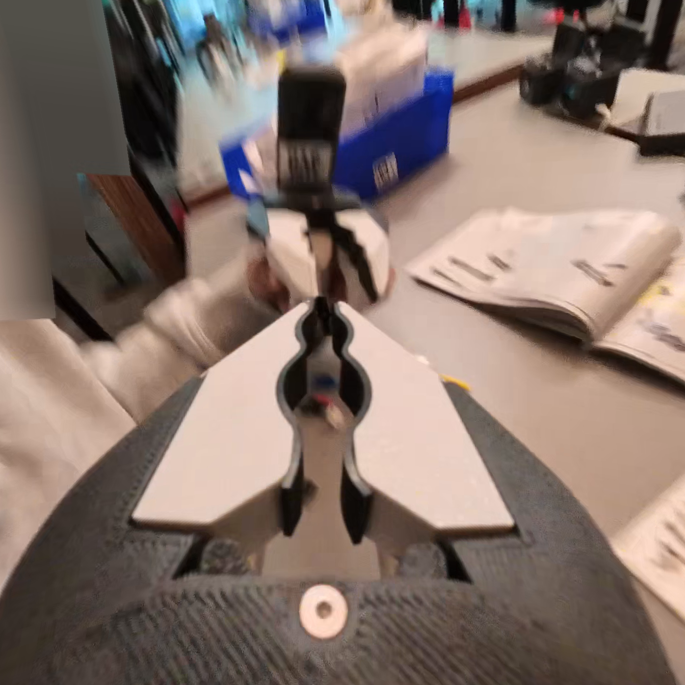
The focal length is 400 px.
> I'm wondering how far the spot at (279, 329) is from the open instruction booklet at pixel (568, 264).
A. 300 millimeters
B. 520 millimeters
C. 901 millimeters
A
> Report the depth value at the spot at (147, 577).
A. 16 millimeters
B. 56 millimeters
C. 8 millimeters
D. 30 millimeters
B
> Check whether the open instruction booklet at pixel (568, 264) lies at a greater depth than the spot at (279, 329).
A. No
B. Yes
B
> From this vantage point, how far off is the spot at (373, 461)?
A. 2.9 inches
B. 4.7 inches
A
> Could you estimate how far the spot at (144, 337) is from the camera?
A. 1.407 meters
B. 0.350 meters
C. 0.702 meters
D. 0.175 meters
B
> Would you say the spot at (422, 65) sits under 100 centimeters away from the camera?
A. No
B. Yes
B
